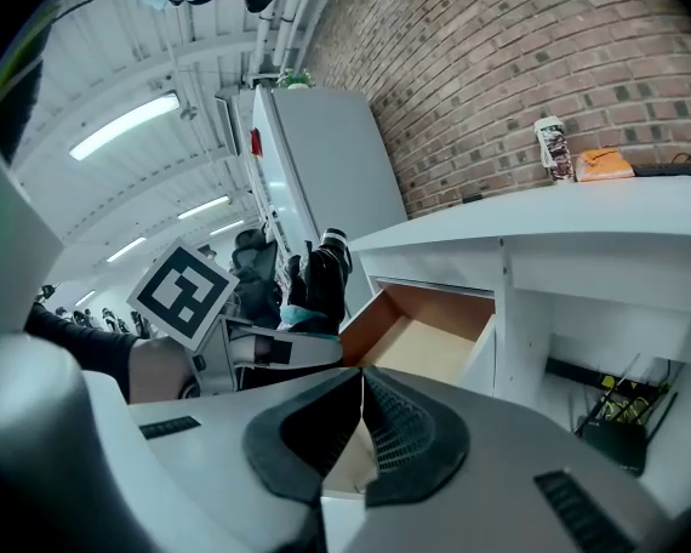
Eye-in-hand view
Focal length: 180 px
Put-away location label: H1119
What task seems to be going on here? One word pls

Opening

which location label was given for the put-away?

The put-away location label is H1119.

What's the distance from my viewpoint to the surface at (x=491, y=135)? [centimeters] Format: JSON

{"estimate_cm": 41.0}

Which is closer: the surface at (x=502, y=300), the surface at (x=247, y=303)? Format: JSON

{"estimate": "surface at (x=502, y=300)"}

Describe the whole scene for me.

A gripper is working at a white desk with an open, empty-looking drawer, and a second gripper with a black and white square marker is on the left. Behind the desk is a brick wall, with a tall pale cabinet topped by a plant next to it. The room has a white ceiling with long bright lights, and a black device with cables sits under the desk on the right.

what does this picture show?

A wrist-type camera view of grippers by a white desk with its drawer pulled out, in a room with a brick wall.

Seen from the camera, which is farther off, the point at (x=429, y=335) or the surface at (x=245, y=311)? Format: JSON

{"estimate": "surface at (x=245, y=311)"}

